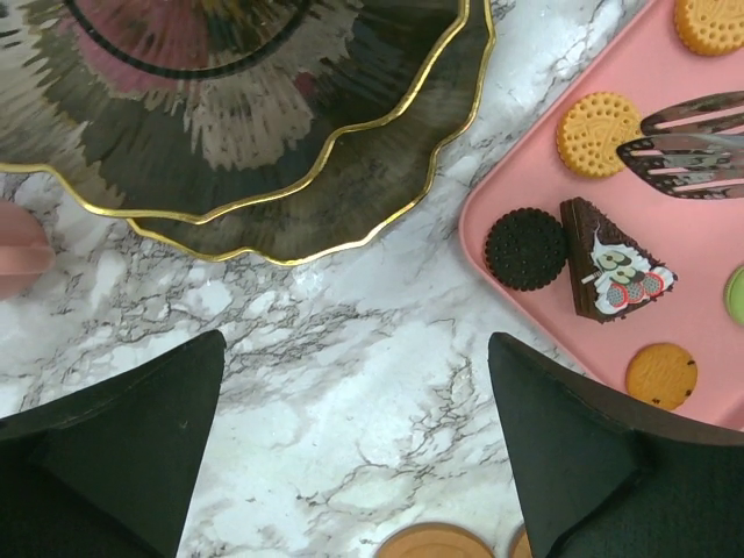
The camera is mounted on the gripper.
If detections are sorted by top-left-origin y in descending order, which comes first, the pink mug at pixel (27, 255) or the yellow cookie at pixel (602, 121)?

The pink mug.

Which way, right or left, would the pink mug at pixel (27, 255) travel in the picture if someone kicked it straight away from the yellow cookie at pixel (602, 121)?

Left.

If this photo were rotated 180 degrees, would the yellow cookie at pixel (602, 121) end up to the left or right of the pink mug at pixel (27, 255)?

Left.

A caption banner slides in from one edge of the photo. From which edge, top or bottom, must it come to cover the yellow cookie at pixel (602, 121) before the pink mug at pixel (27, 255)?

Top.

